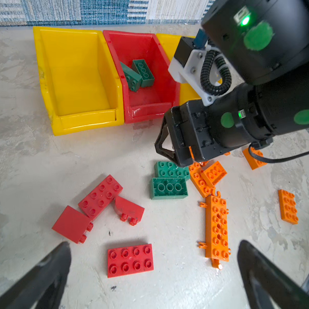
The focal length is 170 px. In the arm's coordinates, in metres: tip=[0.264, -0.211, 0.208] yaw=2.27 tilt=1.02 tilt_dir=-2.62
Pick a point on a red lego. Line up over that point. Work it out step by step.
Red lego: at (130, 260)
Where the gripper would land: (117, 254)
Gap right in the image ≈ 0.019 m
Gap up in the image ≈ -0.007 m
Image right, in the arm's axes = (cos(yaw), sin(yaw)) = (cos(2.27), sin(2.27)) = (-0.644, 0.765)
Image up, in the arm's axes = (-sin(yaw), cos(yaw)) = (-0.765, -0.644)
Move = gap right × image right + gap up × image up = 0.019 × (-0.644, 0.765) + (-0.007) × (-0.765, -0.644) = (-0.007, 0.019) m
Target = tip + move = (0.264, -0.211) + (-0.007, 0.019) = (0.257, -0.192) m
Length of the move = √((-0.007)² + 0.019²) = 0.02025 m
Lined up before moving (within 0.02 m)? 0.02025 ≥ 0.02, so no
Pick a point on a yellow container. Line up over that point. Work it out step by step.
Yellow container: at (76, 80)
Where the gripper would land: (117, 254)
Gap right in the image ≈ -0.114 m
Gap up in the image ≈ 0.305 m
Image right, in the arm's axes = (cos(yaw), sin(yaw)) = (cos(2.27), sin(2.27)) = (-0.644, 0.765)
Image up, in the arm's axes = (-sin(yaw), cos(yaw)) = (-0.765, -0.644)
Move = gap right × image right + gap up × image up = -0.114 × (-0.644, 0.765) + 0.305 × (-0.765, -0.644) = (-0.160, -0.284) m
Target = tip + move = (0.264, -0.211) + (-0.160, -0.284) = (0.104, -0.495) m
Length of the move = √((-0.160)² + (-0.284)²) = 0.326 m
Lined up before moving (within 0.02 m)? 0.326 ≥ 0.02, so no
